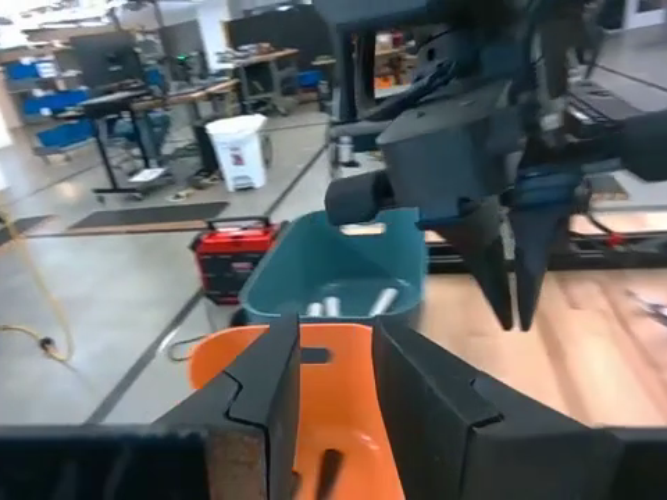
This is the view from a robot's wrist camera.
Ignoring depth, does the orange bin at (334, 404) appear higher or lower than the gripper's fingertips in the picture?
Lower.

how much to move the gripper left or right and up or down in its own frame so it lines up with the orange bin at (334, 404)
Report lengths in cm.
Right 2.5 cm, down 22.7 cm.

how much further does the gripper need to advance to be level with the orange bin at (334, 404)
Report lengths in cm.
Approximately 25.8 cm.

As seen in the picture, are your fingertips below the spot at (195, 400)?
No.

